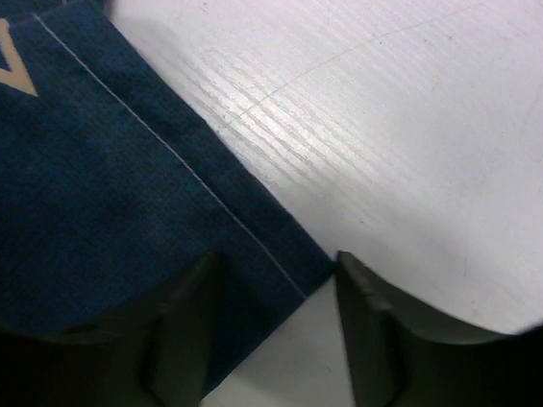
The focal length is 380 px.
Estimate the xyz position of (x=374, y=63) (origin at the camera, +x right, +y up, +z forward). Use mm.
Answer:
(40, 54, 146)

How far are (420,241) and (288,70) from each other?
8.4cm

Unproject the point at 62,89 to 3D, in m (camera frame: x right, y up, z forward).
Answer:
(-0.077, 0.042, 0.140)

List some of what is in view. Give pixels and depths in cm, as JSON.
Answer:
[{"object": "table", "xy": [404, 121], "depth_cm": 14.6}]

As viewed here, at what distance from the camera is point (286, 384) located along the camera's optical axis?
151mm

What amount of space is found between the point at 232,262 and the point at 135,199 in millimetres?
43

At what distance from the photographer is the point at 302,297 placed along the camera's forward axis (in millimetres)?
146

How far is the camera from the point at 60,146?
14.0 cm

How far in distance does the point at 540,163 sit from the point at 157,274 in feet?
0.498

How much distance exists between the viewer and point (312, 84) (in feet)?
0.485

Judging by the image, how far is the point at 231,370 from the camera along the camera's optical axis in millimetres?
150

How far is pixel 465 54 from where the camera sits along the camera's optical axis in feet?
0.473

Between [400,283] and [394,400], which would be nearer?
[394,400]

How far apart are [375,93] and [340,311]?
8.3 cm

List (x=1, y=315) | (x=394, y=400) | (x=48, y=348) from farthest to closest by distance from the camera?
(x=1, y=315)
(x=394, y=400)
(x=48, y=348)

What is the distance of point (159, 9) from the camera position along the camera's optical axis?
0.151m

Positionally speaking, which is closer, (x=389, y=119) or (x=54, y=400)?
(x=54, y=400)

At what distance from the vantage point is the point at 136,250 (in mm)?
140
